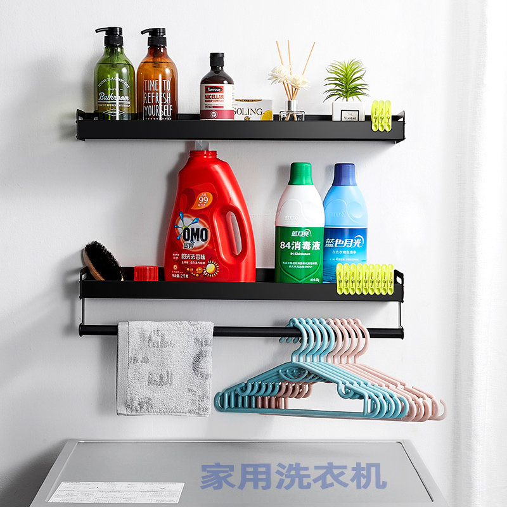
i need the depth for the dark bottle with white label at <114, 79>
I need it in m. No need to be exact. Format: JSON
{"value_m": 1.55}
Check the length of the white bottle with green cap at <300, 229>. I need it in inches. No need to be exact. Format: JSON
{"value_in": 9}
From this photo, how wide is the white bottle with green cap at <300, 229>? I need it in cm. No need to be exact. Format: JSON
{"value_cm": 9}
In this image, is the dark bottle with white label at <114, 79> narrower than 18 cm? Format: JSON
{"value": true}
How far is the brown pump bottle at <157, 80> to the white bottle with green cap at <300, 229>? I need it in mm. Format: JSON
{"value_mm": 383}
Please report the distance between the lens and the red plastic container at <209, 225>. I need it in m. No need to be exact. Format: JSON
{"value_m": 1.60}
